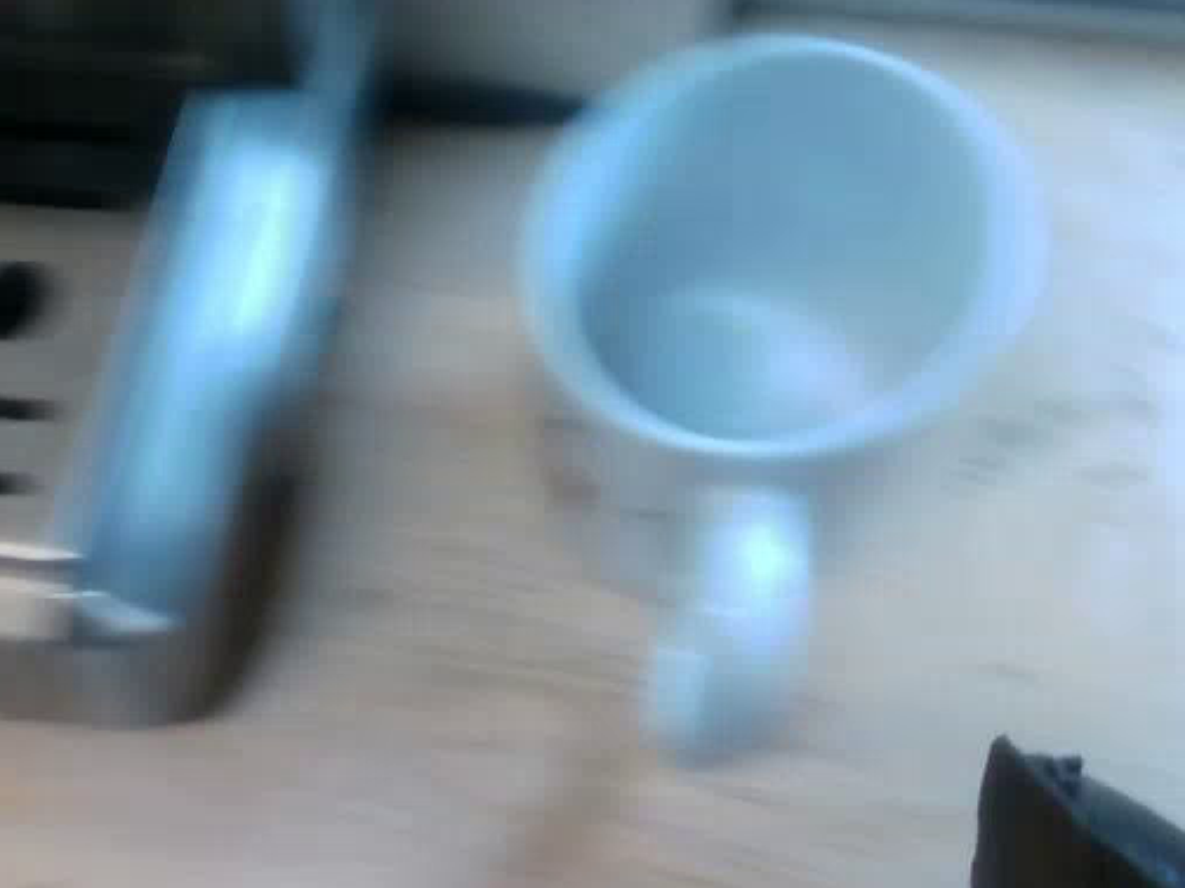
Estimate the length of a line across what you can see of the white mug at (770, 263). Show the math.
Actual size ≈ 12.1 cm
Opposite edges: (586, 554), (899, 61)
Apparent size = sqrt((899 - 586)^2 + (554 - 61)^2) = 584 px
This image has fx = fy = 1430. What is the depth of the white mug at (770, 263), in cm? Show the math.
Distance = focal length * actual size / apparent size = 1430 * 12.1 / 584 = 29.6 cm
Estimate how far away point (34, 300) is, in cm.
29.5
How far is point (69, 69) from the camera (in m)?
0.306
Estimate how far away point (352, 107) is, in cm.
33.9
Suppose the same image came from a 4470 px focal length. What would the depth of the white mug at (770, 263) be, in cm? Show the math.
Distance = focal length * actual size / apparent size = 4470 * 12.1 / 584 = 92.6 cm
